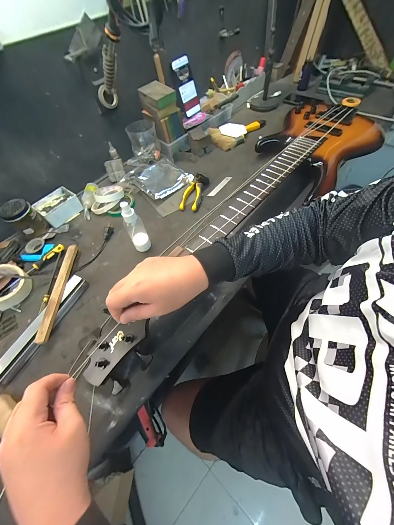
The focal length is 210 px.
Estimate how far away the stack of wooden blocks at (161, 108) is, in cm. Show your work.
Edges: (153, 80), (169, 144)
Physical size ≈ 20.7 cm
Apparent size = √((169 − 153)² + (144 − 80)²) = 66 px
Distance from the camera = focal length × physical size / apparent size = 210 × 20.7 / 66 = 65.9 cm
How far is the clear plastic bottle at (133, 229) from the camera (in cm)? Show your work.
Edges: (122, 201), (146, 251)
Physical size ≈ 12.5 cm
Apparent size = √((146 − 122)² + (251 − 201)²) = 55 px
Distance from the camera = focal length × physical size / apparent size = 210 × 12.5 / 55 = 47.7 cm
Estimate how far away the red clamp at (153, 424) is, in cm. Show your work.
Edges: (143, 404), (162, 447)
Physical size ≈ 13.7 cm
Apparent size = √((162 − 143)² + (447 − 404)²) = 47 px
Distance from the camera = focal length × physical size / apparent size = 210 × 13.7 / 47 = 61.2 cm
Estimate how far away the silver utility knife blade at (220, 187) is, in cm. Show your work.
Edges: (209, 197), (230, 176)
Physical size ≈ 8.7 cm
Apparent size = √((230 − 209)² + (197 − 176)²) = 30 px
Distance from the camera = focal length × physical size / apparent size = 210 × 8.7 / 30 = 60.9 cm
